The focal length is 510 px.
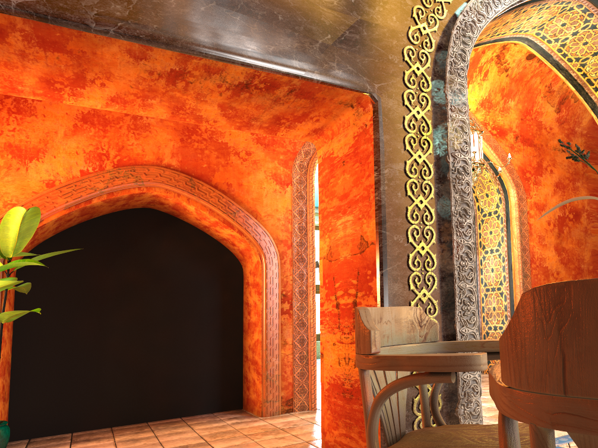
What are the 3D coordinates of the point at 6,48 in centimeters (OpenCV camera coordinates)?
(-158, -96, 336)

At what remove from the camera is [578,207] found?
873cm

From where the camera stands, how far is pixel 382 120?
12.0 feet

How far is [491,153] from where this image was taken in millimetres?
8082

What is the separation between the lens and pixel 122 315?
6.68 meters

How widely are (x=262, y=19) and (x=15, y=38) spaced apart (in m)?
1.31

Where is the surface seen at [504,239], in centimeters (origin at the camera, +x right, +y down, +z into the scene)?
(350, 24, 824)

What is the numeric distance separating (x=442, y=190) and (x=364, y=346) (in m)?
2.34

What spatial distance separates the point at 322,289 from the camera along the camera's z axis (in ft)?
14.4

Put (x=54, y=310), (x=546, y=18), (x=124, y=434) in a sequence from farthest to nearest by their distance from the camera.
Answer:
(x=54, y=310), (x=124, y=434), (x=546, y=18)

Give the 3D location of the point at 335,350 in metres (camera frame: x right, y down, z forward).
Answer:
(0.30, 1.02, 4.08)

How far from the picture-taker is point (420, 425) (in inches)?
131

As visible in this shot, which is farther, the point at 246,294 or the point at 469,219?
the point at 246,294

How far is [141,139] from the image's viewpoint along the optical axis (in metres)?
6.32

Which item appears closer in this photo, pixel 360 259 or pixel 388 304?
pixel 388 304

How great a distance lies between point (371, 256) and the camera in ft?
11.8

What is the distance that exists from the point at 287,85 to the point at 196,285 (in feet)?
13.1

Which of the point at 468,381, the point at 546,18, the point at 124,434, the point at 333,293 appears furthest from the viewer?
the point at 124,434

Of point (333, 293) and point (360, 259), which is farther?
point (333, 293)

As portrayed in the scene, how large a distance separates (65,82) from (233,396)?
14.8ft

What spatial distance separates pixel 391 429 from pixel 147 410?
17.5 ft

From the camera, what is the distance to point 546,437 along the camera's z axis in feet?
2.20

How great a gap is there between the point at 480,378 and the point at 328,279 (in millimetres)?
1504
